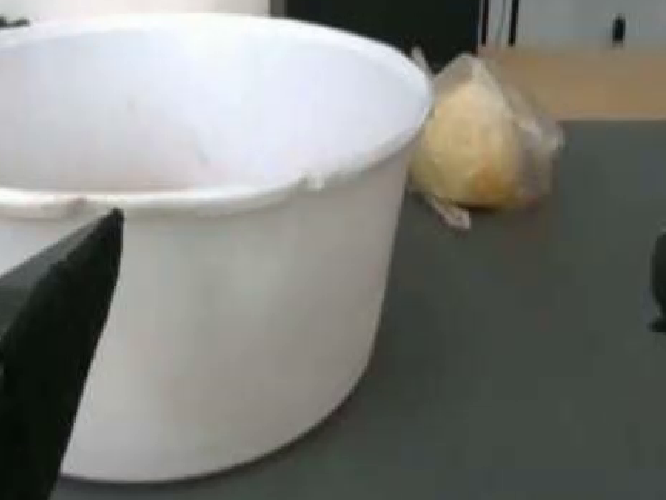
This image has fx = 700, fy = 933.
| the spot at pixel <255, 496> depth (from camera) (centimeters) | 24.8 |
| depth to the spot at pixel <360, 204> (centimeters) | 23.4 |
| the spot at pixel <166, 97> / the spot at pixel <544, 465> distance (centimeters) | 25.1 |
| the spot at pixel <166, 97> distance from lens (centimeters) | 39.0 |
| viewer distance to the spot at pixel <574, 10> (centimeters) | 318.7 |
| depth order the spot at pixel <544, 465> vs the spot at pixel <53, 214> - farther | spot at pixel <544, 465> |
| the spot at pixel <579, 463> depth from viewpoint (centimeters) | 26.0 |
